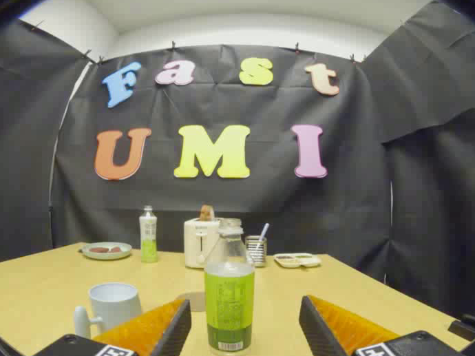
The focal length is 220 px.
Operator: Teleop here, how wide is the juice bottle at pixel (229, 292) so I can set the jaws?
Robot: 5.8 cm
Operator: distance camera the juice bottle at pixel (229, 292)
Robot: 23.6 cm
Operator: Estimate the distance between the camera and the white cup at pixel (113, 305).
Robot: 22.7 cm
